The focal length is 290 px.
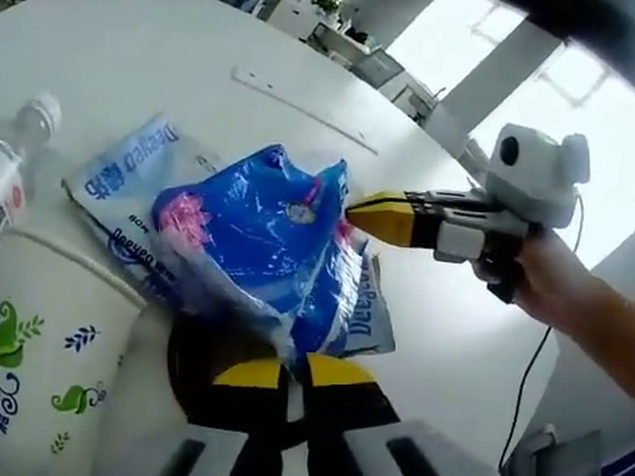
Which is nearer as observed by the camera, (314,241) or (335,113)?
(314,241)

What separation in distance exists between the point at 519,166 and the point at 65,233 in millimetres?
311

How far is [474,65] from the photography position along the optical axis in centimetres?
255.1

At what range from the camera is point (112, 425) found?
8.7 cm

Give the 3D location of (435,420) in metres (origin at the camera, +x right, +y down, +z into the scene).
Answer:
(0.121, 0.181, 0.223)

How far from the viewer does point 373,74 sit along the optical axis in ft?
7.869

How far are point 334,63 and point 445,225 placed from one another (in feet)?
3.098

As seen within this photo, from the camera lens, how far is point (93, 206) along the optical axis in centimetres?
12.7

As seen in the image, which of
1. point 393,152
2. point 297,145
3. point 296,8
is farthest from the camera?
point 296,8

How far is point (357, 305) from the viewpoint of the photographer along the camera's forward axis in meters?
0.178

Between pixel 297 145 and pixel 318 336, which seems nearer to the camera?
pixel 318 336

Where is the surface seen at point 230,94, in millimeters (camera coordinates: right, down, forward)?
(-108, -183, 317)

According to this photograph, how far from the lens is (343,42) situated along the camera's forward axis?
9.629ft

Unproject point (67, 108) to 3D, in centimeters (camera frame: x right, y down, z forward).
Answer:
(-21.1, -11.1, 15.2)

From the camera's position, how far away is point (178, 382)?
0.400ft

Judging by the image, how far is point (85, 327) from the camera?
0.067 metres

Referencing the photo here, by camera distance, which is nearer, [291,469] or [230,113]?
[291,469]

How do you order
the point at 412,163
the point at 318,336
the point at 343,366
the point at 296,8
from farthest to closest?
1. the point at 296,8
2. the point at 412,163
3. the point at 318,336
4. the point at 343,366

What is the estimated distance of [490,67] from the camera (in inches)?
91.42

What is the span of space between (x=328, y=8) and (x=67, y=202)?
374.9 cm

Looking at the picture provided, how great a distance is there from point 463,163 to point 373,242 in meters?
2.522

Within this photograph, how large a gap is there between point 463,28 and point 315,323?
4303 millimetres

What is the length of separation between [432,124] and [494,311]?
1195mm
